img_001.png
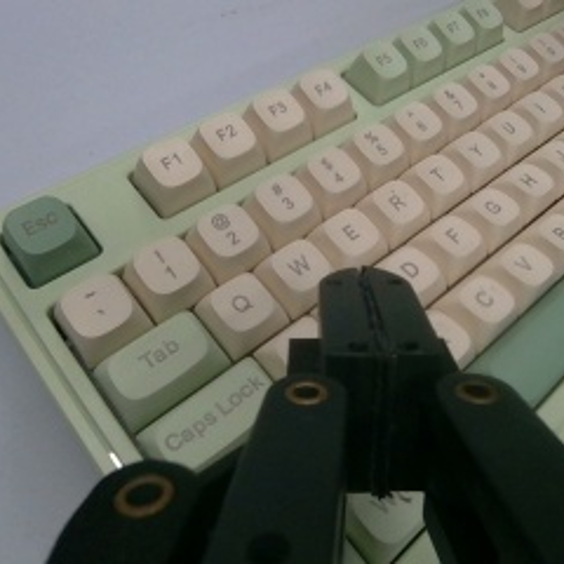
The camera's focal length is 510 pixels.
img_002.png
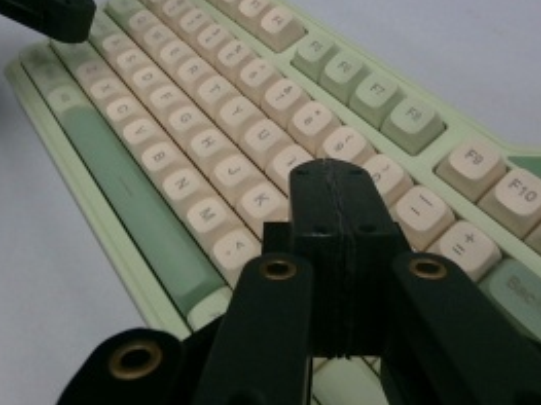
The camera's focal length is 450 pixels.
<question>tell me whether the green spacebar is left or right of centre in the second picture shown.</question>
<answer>Left</answer>
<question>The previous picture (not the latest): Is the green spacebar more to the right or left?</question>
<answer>Right</answer>
